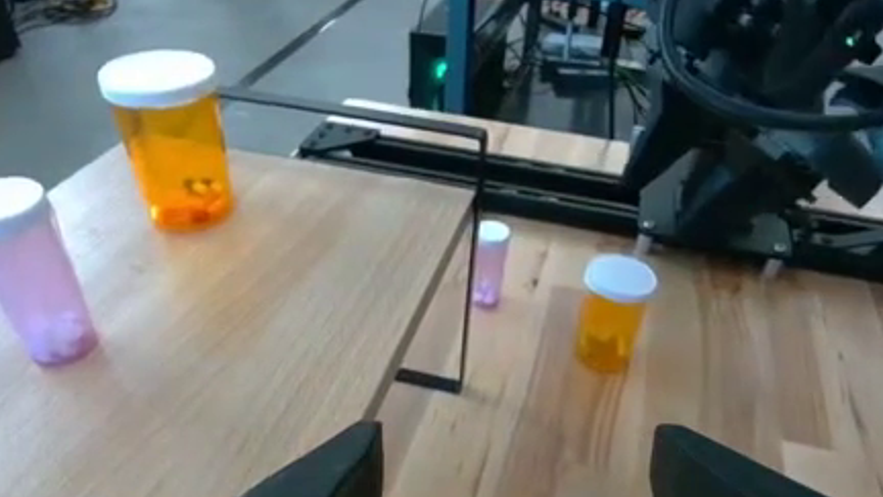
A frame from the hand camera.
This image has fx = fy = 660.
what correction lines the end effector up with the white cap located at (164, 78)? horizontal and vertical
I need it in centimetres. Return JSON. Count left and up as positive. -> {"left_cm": 13.2, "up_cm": 6.4}
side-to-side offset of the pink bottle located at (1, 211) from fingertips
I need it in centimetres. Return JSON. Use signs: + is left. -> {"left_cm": 15.2}
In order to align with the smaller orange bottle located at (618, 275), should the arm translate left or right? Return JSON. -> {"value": "right"}
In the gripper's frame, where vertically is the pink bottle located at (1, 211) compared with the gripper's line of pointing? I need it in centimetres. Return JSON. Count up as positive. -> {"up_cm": 2.5}
